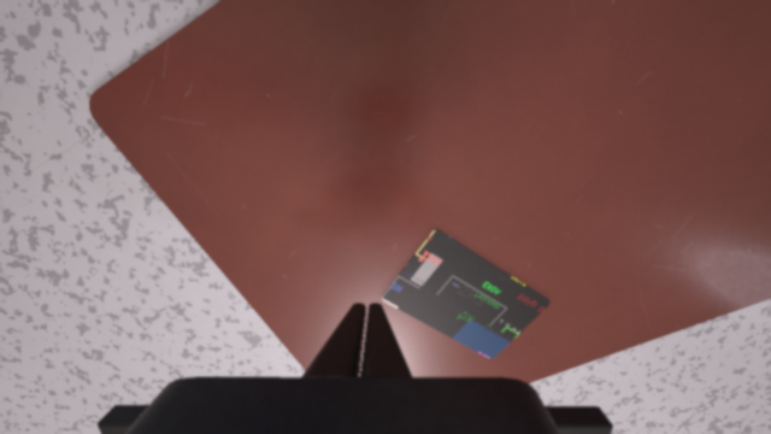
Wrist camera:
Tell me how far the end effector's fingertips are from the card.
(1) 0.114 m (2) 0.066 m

2

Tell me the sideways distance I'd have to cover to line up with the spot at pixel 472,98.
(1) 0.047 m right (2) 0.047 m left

1

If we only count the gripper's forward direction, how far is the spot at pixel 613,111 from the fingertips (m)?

0.033 m

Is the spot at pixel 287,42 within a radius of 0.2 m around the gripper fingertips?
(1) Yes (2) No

1

